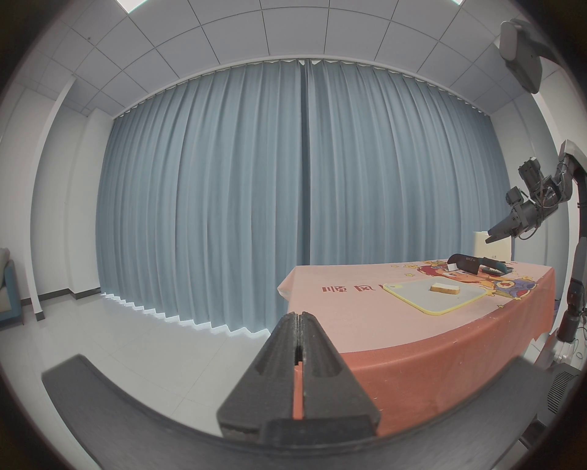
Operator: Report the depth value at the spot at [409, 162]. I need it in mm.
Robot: 1161
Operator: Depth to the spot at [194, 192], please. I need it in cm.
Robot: 126.4
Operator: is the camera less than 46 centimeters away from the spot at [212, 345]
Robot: No
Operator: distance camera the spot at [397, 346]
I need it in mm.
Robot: 161
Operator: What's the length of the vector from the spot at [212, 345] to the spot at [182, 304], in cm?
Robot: 50.7
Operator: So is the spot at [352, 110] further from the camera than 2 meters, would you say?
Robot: No
